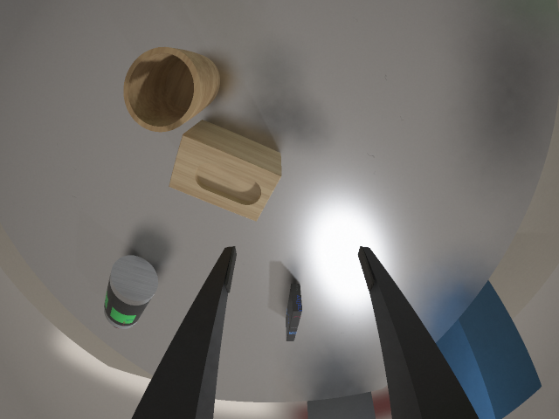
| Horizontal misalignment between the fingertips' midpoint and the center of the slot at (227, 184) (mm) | 46 mm |
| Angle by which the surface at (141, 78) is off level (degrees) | 89 deg |
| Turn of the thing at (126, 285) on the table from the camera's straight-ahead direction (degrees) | 40 deg |
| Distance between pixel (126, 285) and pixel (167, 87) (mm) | 208 mm |
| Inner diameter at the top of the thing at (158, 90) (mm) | 42 mm |
